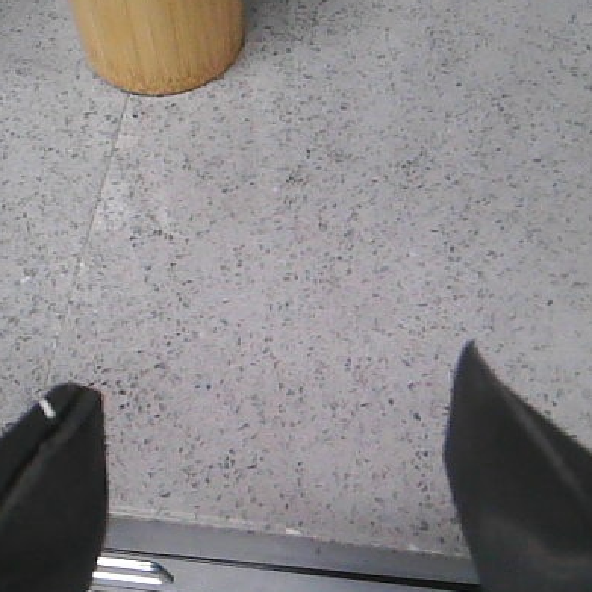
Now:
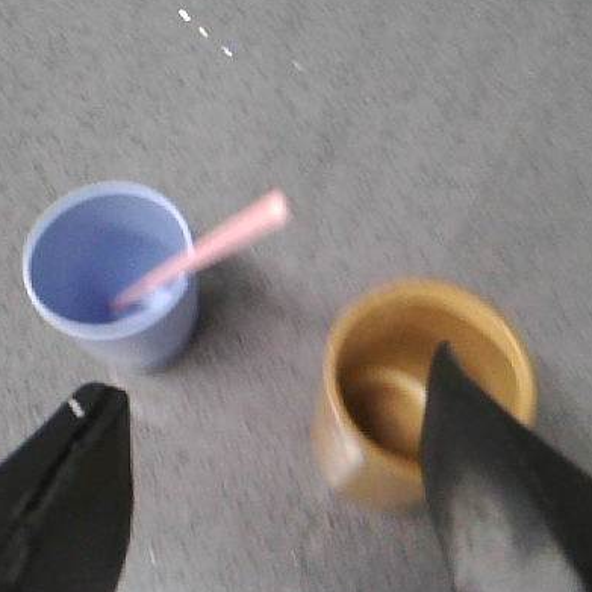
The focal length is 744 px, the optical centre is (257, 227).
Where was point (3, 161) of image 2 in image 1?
out of view
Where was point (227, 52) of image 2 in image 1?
out of view
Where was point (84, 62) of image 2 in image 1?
out of view
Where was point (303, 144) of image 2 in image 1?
out of view
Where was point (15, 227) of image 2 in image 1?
out of view
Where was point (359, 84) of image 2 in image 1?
out of view
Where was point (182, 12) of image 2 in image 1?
out of view
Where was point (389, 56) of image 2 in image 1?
out of view
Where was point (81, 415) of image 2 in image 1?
on the gripper
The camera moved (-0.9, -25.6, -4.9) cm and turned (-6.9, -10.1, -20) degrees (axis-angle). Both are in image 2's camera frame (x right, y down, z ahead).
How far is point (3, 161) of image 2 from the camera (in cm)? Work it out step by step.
Match in image 1: out of view, so can't triangulate
Estimated depth ≈ 49.5 cm
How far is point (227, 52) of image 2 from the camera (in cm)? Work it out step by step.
Match in image 1: out of view, so can't triangulate
Estimated depth ≈ 53.0 cm
